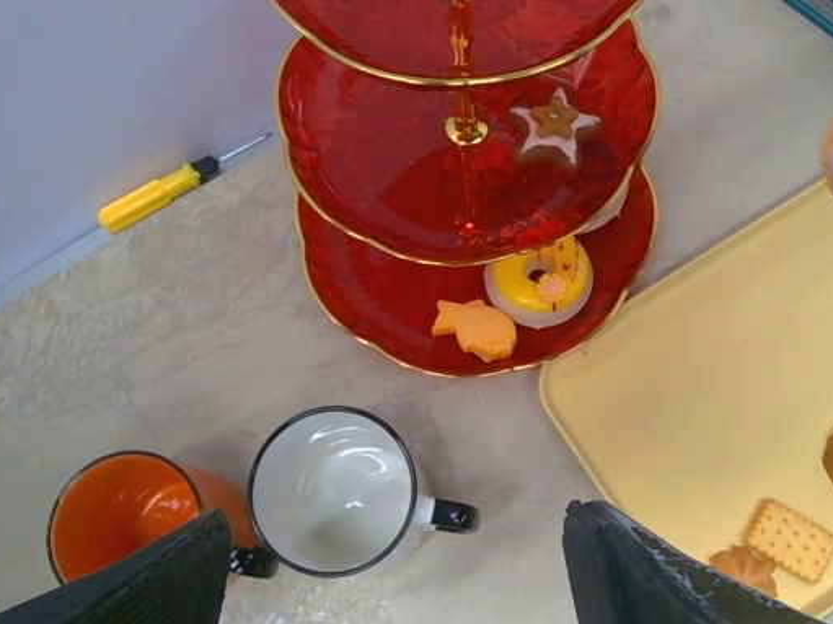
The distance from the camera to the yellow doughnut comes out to 0.446 m.
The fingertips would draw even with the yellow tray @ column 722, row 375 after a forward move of 0.232 m.
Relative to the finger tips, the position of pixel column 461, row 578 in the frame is lower.
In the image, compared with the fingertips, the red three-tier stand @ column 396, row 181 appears higher.
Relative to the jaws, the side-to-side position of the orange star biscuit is 0.029 m to the right.
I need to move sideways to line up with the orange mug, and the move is 0.191 m to the left.
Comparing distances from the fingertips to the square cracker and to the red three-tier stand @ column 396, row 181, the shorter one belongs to the red three-tier stand.
